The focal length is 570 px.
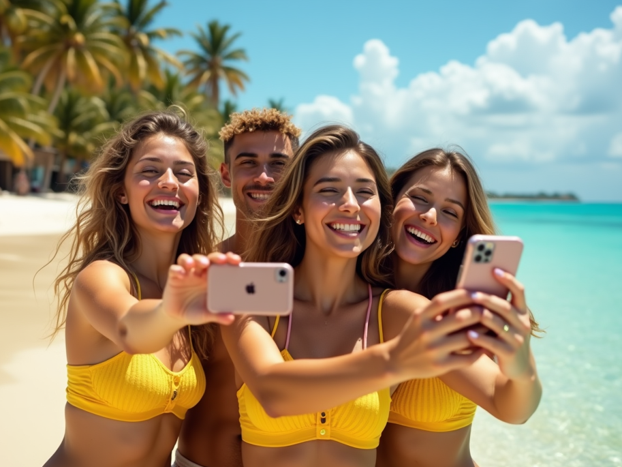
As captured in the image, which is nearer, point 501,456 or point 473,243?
point 473,243

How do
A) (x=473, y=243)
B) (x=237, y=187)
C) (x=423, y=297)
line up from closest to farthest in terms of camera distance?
(x=473, y=243) → (x=423, y=297) → (x=237, y=187)

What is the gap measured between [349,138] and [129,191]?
1.24 m

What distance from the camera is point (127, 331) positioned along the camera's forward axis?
231 cm

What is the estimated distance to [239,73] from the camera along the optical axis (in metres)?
51.6

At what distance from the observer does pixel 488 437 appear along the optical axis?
6.90 m

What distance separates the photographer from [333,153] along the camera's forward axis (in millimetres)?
2869

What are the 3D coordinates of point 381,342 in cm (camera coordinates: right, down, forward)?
(34, 53, 276)

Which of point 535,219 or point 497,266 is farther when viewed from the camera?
point 535,219

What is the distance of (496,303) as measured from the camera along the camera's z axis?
1.79 metres

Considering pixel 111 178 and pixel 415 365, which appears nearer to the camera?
pixel 415 365

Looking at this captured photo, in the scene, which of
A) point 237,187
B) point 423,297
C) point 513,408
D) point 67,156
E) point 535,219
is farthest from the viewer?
point 535,219

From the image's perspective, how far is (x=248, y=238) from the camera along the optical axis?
394 cm

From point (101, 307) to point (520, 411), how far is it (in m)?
1.84

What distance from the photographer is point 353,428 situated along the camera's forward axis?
2531mm

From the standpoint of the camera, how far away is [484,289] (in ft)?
6.14

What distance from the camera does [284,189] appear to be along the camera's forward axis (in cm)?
299

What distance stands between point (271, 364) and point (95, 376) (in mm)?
1021

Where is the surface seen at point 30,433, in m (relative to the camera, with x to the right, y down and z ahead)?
(-2.60, 1.85, 5.25)

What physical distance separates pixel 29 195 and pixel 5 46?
8559mm

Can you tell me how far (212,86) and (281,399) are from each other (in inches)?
2044

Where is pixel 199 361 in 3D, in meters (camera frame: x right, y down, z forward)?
(-0.61, 0.70, 3.10)

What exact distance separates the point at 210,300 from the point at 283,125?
2.53m
